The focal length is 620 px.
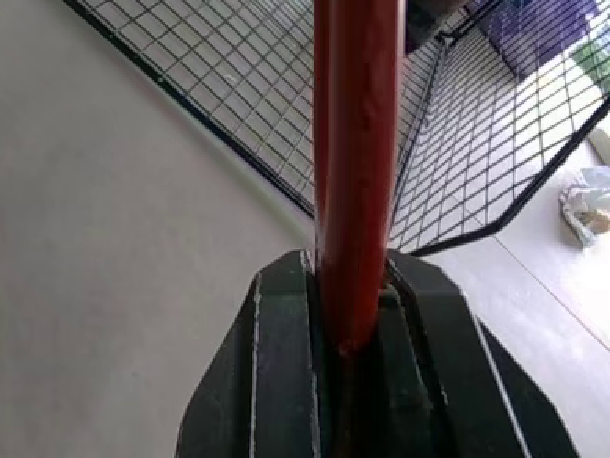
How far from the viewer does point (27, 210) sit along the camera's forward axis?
16.8cm

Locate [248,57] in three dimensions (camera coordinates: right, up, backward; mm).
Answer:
(-25, 75, -268)

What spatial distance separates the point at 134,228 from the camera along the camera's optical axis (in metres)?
0.190

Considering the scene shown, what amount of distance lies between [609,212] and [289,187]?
11.20 inches

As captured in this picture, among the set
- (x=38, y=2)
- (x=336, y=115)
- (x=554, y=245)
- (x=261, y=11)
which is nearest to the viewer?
(x=336, y=115)

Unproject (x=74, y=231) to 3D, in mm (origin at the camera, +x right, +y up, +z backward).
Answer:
(-66, -1, -175)

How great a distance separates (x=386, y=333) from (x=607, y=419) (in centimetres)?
31.1

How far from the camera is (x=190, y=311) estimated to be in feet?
0.620

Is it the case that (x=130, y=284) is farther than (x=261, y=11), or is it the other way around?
(x=261, y=11)

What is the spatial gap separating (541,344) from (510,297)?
0.092ft

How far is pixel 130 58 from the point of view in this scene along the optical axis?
22.2 cm

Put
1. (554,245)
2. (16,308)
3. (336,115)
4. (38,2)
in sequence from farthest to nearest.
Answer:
(554,245)
(38,2)
(16,308)
(336,115)

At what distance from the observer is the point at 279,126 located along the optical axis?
25.9cm

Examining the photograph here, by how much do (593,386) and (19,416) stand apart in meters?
0.297

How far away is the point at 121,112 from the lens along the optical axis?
0.208 meters

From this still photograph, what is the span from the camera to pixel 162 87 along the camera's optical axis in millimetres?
226

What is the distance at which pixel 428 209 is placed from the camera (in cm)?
28.8

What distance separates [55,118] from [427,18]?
21.4cm

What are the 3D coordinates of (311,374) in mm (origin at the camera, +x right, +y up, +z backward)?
(1, -15, -64)

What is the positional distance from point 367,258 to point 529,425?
2.3 centimetres

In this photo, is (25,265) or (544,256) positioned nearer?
(25,265)

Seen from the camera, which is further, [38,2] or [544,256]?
[544,256]

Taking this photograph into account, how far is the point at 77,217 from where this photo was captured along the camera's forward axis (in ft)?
0.583
